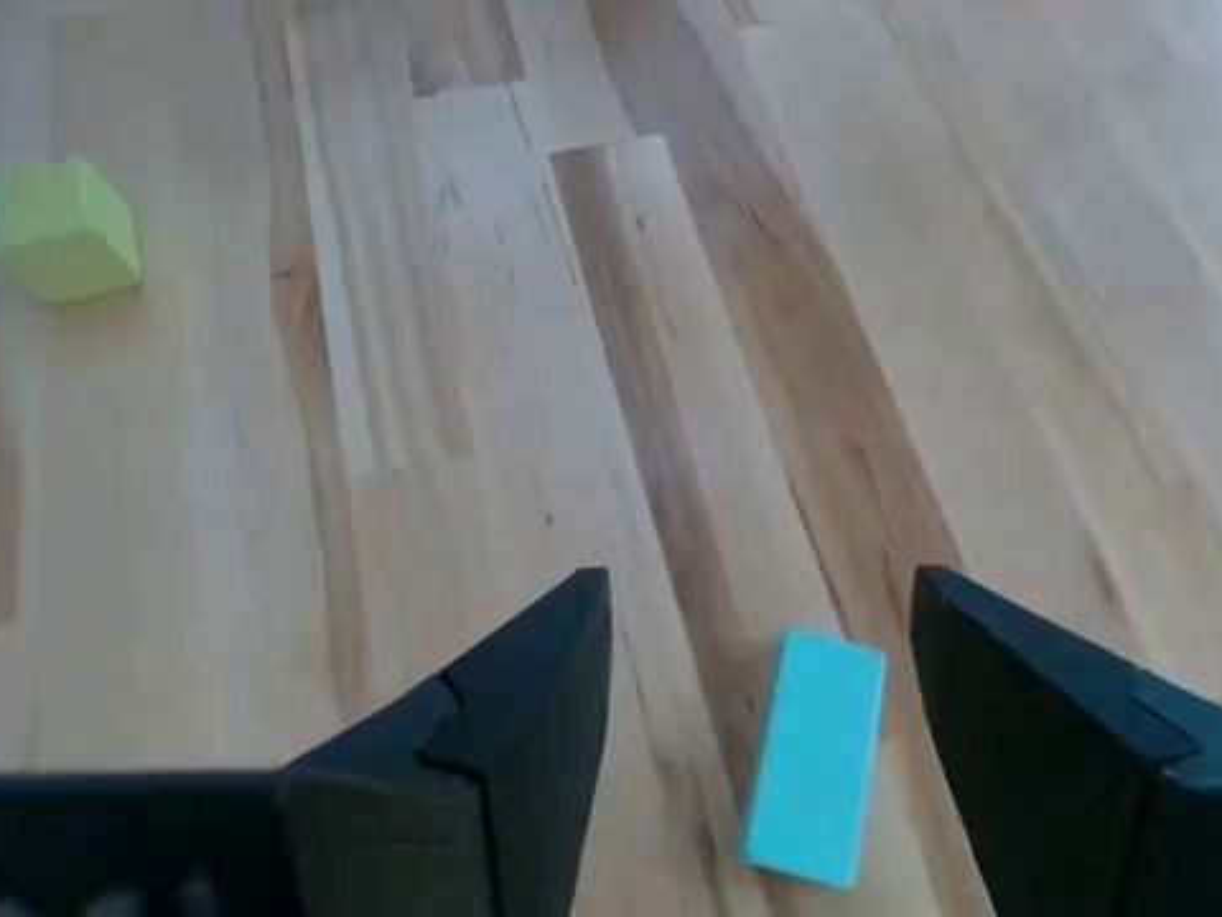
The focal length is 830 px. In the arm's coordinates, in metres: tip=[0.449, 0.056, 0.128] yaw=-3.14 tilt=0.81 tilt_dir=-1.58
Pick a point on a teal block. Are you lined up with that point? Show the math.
Teal block: pixel (813, 760)
Spot straight below the gripper: (724, 737)
Offset right in the image ~ 0.022 m
Offset up in the image ~ -0.007 m
Image right, in the arm's axes = (cos(yaw), sin(yaw)) = (cos(-3.14), sin(-3.14)) = (-1.000, -0.002)
Image up, in the arm's axes = (-sin(yaw), cos(yaw)) = (0.002, -1.000)
Move = offset right * image right + offset up * image up = 0.022 * (-1.000, -0.002) + (-0.007) * (0.002, -1.000) = (-0.022, 0.007) m
Goal = tip + move = (0.449, 0.056) + (-0.022, 0.007) = (0.427, 0.063) m
Length of the move = sqrt((-0.022)**2 + 0.007**2) = 0.023 m
Lined up (within 0.02 m)? 0.023 >= 0.02, so no
